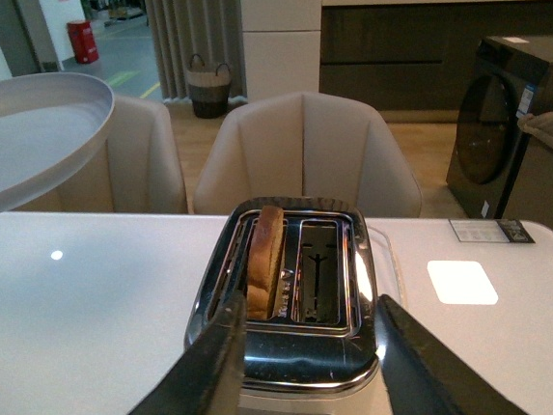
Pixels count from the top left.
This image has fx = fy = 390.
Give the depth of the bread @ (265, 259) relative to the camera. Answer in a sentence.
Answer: The camera sees the bread @ (265, 259) at a depth of 306mm.
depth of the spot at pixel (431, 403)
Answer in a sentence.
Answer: The spot at pixel (431, 403) has a depth from the camera of 69mm.
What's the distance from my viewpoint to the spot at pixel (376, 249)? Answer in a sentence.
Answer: The spot at pixel (376, 249) is at a depth of 662mm.
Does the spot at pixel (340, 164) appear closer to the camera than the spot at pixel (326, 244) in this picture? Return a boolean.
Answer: False
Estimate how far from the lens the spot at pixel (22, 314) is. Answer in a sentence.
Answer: The estimated depth of the spot at pixel (22, 314) from the camera is 553mm.
